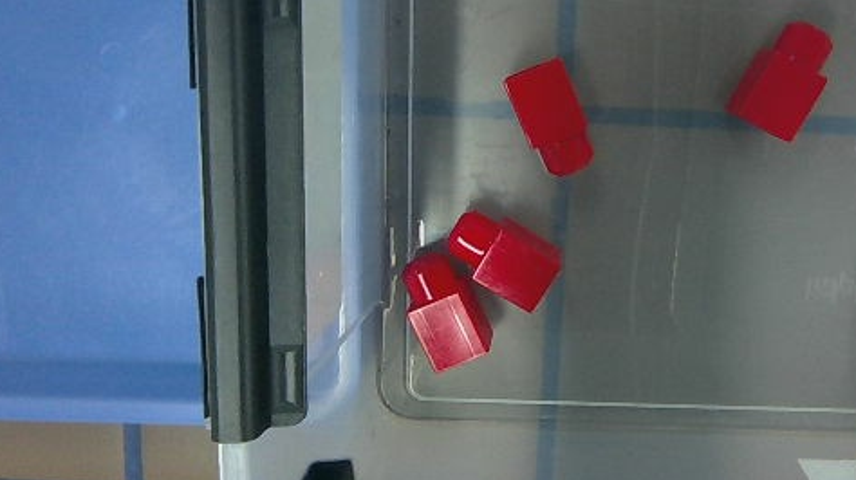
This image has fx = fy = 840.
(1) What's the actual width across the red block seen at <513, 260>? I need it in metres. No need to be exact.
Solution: roughly 0.03 m
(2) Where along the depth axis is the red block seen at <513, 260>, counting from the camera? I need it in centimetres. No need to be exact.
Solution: roughly 42 cm
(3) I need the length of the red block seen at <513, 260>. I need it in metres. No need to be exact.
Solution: roughly 0.06 m
